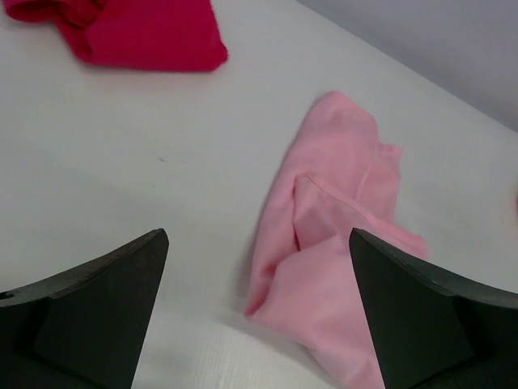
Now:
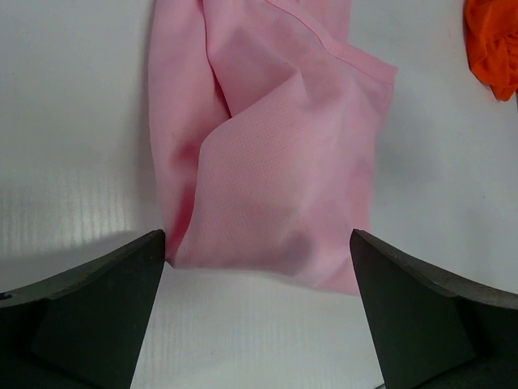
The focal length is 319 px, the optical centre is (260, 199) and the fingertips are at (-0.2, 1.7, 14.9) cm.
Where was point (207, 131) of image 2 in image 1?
[283, 258]
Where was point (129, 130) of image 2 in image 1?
[243, 254]
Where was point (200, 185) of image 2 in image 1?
[273, 284]
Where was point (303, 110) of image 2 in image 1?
[337, 254]
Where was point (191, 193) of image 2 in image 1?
[267, 289]
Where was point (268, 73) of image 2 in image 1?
[322, 232]
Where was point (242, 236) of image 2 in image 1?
[289, 315]
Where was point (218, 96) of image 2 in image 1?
[295, 242]
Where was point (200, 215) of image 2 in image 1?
[269, 299]
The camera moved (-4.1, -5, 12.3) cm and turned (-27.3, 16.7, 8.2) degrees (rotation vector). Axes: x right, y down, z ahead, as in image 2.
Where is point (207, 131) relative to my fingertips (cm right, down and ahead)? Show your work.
In image 1: (283, 258)
Lens distortion: small, but the shift is too small to rely on once the turn is undone
Depth by eye ≈ 17.6 cm
Right of the camera = (x - centre x) · depth / focal length = (207 - 260) · 17.6 / 319 = -2.9 cm
Down from the camera = (y - centre y) · depth / focal length = (131 - 199) · 17.6 / 319 = -3.8 cm
From the fingertips = (right, down, depth) - fingertips = (-2.9, -3.8, 17.6) - (-0.2, 1.7, 14.9) = (-2.7, -5.5, 2.7) cm
If I closed now, would that point be between the fingertips? no
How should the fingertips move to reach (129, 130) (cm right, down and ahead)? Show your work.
In image 1: (243, 254)
Lens distortion: small, but the shift is too small to rely on once the turn is undone
Depth by eye ≈ 17.2 cm
Right of the camera = (x - centre x) · depth / focal length = (129 - 260) · 17.2 / 319 = -7.1 cm
Down from the camera = (y - centre y) · depth / focal length = (130 - 199) · 17.2 / 319 = -3.7 cm
From the fingertips = (right, down, depth) - fingertips = (-7.1, -3.7, 17.2) - (-0.2, 1.7, 14.9) = (-6.9, -5.4, 2.3) cm
If I closed now, would that point be between the fingertips? no
